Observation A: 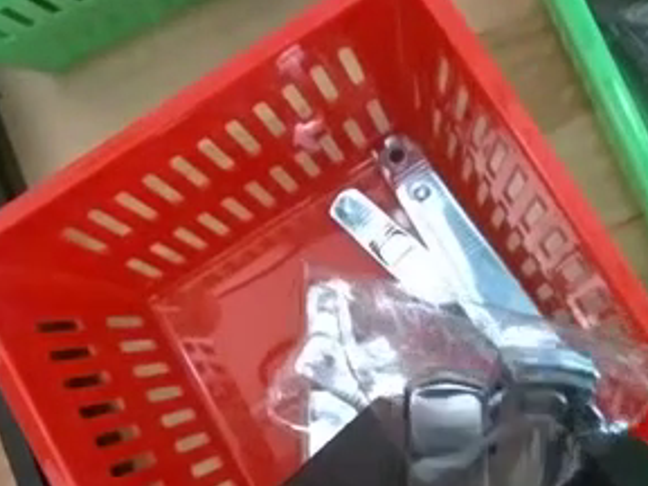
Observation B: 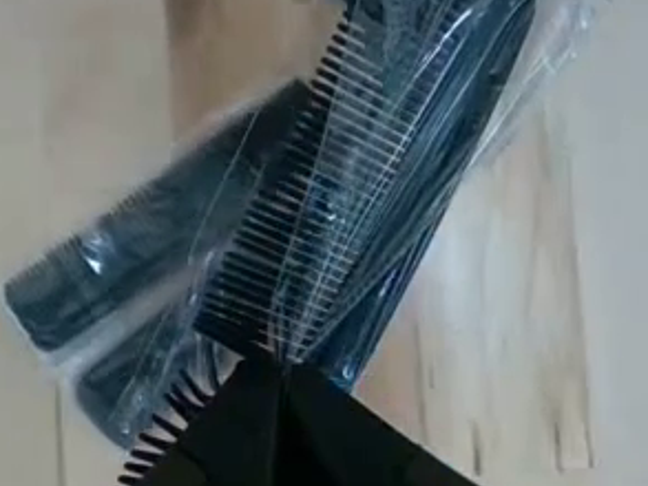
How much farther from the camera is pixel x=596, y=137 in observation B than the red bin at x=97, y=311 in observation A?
7.7 cm
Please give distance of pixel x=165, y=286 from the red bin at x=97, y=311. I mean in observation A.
Approx. 2.3 cm
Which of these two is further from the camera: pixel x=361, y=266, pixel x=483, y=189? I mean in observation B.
Pixel x=483, y=189
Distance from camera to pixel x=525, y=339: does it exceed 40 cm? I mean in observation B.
No
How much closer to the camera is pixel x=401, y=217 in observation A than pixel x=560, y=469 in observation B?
5.9 cm
